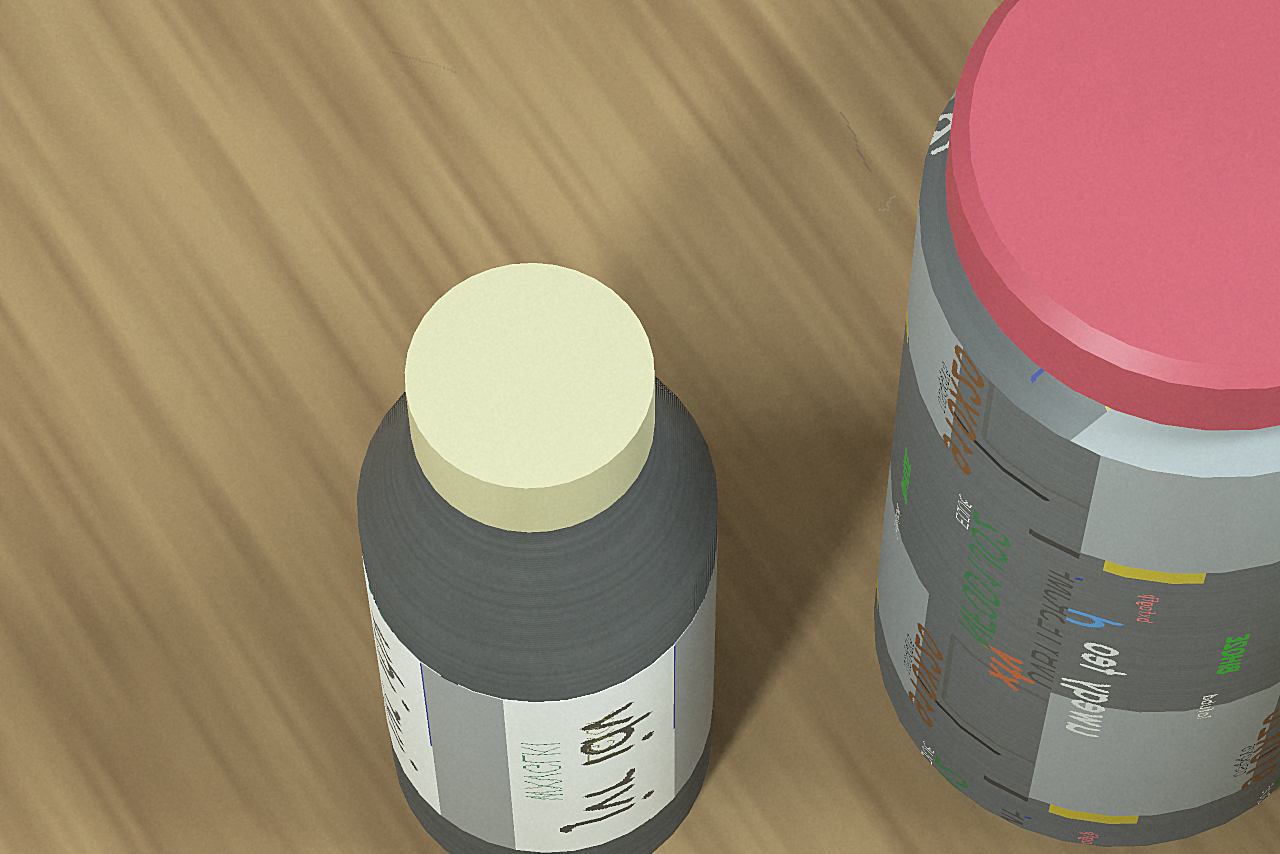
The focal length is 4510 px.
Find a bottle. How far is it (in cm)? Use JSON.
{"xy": [541, 573], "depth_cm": 55.4}
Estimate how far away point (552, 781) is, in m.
0.60
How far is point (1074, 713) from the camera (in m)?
0.59
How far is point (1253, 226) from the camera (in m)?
0.51
